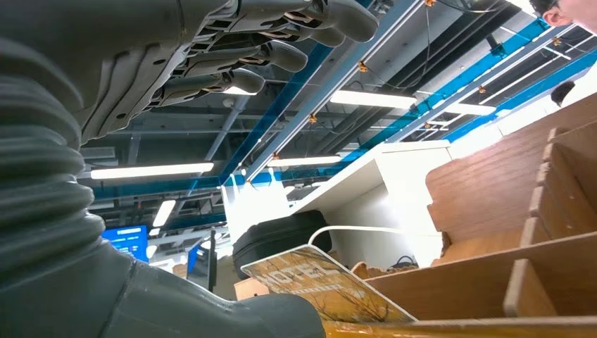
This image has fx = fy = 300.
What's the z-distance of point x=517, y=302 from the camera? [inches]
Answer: 3.3 in
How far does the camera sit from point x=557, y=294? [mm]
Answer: 92 mm
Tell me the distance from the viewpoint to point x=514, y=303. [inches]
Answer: 3.3 in
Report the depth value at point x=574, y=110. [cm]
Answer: 17.3 cm
